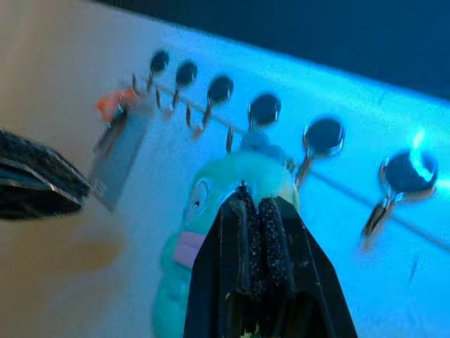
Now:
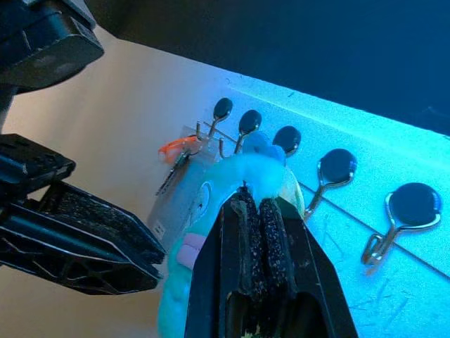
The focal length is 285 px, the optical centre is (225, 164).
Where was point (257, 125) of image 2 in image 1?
[193, 77]
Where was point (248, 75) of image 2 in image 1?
[185, 26]
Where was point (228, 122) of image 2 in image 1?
[166, 75]
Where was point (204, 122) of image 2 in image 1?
[142, 76]
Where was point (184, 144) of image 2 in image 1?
[121, 99]
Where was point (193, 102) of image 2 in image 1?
[129, 55]
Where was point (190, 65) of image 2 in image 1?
[126, 14]
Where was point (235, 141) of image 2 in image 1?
[172, 94]
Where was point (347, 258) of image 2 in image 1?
hidden
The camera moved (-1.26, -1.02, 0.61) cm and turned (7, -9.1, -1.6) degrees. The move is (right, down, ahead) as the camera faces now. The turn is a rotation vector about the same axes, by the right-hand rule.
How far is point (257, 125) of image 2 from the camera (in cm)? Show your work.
In image 1: (193, 77)
Lens distortion: small
With the camera's turn undone = (193, 77) rotated by (-7, 9.1, 1.6) degrees = (241, 114)
Shift in x = 241 − 257 = -16 px
Pixels from centre = 241 − 225 = 16 px
Depth = (focal length × move right − pixels from centre × move ahead) ÷ shift = (285 × (-1.26) − 16 × 0.61) ÷ (-16) = (-359.1 − 9.76) ÷ (-16) = -368.86 ÷ (-16) = 23.1 cm
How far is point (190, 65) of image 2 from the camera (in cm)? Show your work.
In image 1: (126, 14)
Lens distortion: small
With the camera's turn undone = (126, 14) rotated by (-7, 9.1, 1.6) degrees = (182, 59)
Shift in x = 182 − 190 = -8 px, too small to triangulate
Depth by eye ≈ 35.4 cm
